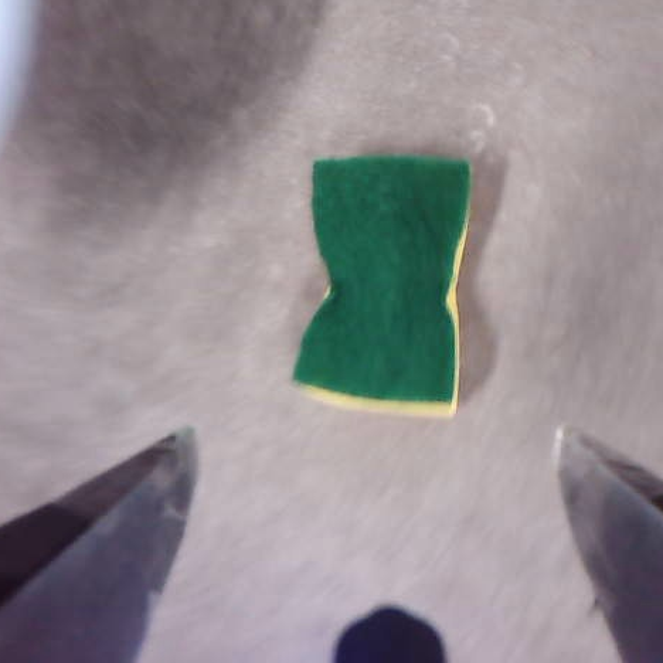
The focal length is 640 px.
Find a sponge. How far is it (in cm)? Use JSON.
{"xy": [387, 281], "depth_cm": 25.6}
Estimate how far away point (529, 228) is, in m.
0.281
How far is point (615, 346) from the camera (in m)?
0.266
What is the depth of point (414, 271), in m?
0.256
